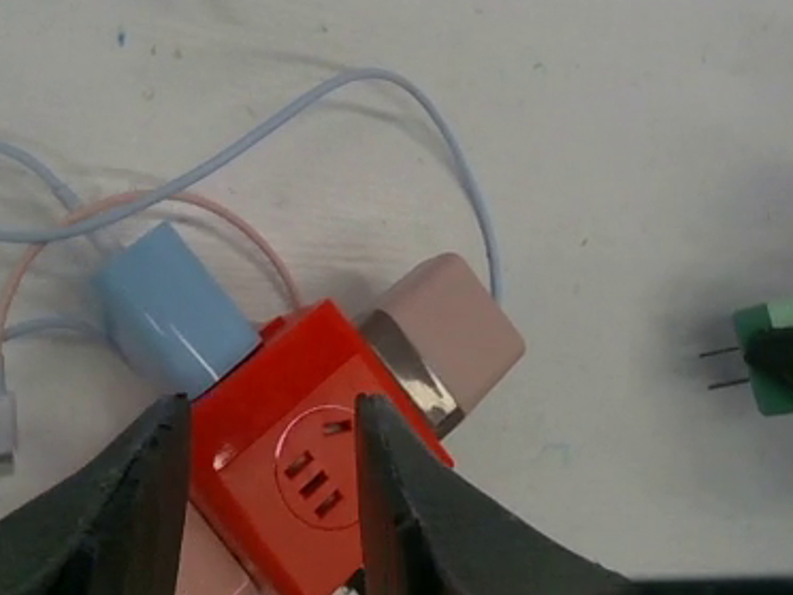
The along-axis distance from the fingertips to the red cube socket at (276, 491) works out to 15 mm.
